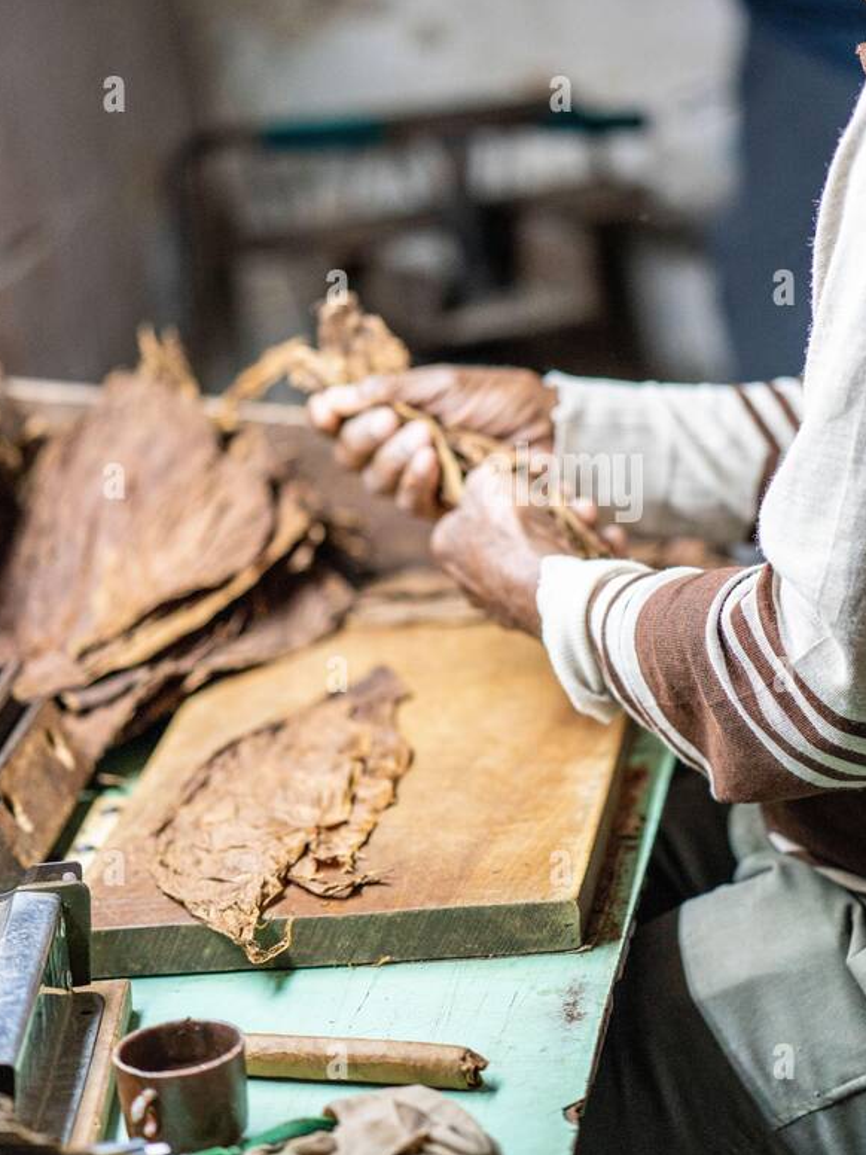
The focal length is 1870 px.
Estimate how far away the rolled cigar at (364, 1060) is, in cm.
153.0
